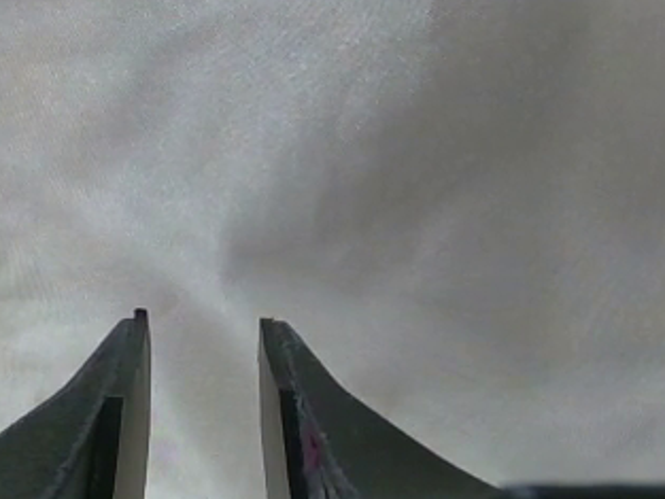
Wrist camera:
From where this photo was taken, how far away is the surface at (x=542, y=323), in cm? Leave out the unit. 16.0
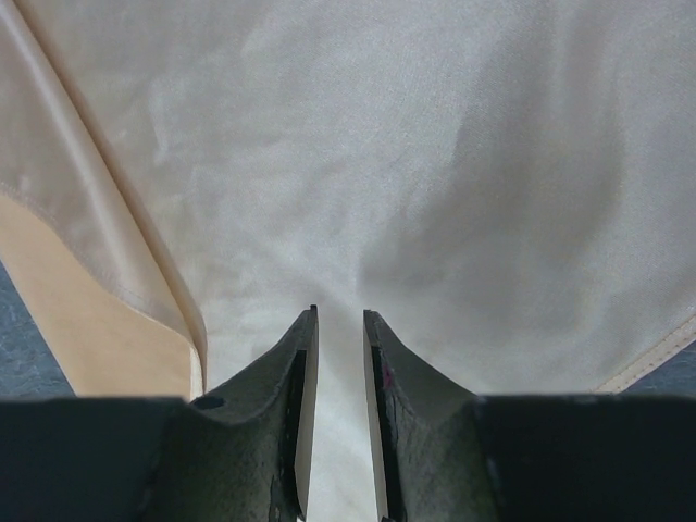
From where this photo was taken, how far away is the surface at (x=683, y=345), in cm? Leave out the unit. 14.0
